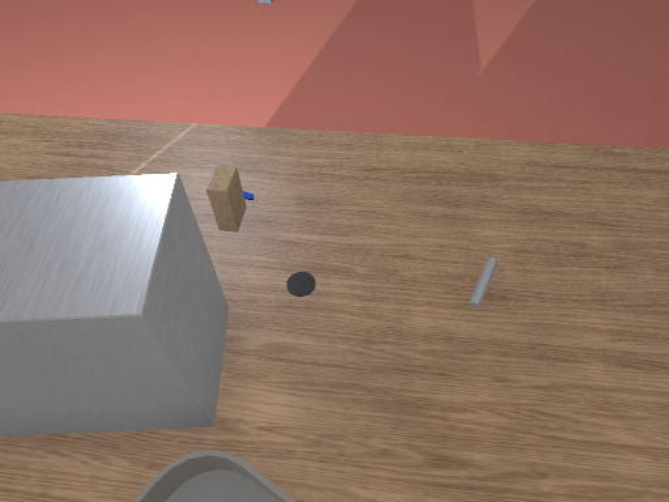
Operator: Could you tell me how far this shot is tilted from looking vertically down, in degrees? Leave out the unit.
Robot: 39
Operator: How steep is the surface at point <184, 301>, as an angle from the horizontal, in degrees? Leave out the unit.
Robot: 90
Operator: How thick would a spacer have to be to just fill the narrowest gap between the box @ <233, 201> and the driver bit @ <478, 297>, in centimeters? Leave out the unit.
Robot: 22.5
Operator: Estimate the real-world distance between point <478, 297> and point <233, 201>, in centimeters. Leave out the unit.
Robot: 23.5
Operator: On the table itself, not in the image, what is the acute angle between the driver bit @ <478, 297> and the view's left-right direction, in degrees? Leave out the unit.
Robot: 62
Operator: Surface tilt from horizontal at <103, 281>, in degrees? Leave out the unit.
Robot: 0
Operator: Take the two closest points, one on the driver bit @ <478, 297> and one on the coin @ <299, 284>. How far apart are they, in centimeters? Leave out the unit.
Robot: 13.2
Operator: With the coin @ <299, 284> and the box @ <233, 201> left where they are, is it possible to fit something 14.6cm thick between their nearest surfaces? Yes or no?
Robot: No.
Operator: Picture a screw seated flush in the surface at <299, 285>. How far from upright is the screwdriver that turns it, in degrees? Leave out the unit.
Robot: 0
